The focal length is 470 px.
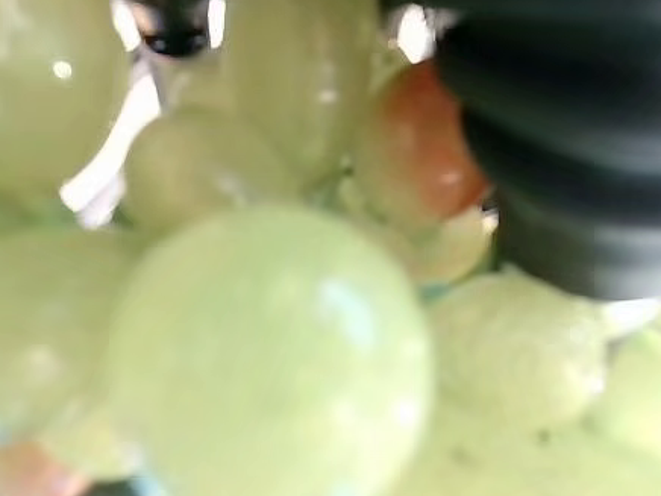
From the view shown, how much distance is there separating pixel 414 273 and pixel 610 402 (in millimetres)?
42

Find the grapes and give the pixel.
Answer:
[275, 375]

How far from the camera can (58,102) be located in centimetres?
6.3

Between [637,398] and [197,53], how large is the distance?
0.106m

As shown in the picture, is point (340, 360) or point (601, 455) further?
point (601, 455)

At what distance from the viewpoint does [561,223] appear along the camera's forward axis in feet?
0.207

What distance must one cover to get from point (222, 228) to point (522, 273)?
5.0 cm

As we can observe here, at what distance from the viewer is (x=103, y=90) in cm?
6.7

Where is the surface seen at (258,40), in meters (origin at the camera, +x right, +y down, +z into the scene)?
(-0.011, -0.032, 0.073)

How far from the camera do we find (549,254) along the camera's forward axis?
0.072 meters

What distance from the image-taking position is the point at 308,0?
68 millimetres

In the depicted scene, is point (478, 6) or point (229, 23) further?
point (229, 23)

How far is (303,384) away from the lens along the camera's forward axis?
0.054 metres

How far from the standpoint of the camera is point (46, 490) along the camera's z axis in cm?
7.3

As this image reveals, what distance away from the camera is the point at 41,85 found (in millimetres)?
60

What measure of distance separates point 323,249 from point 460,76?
2.8 cm

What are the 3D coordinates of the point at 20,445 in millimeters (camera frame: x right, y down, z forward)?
(-45, 28, 66)
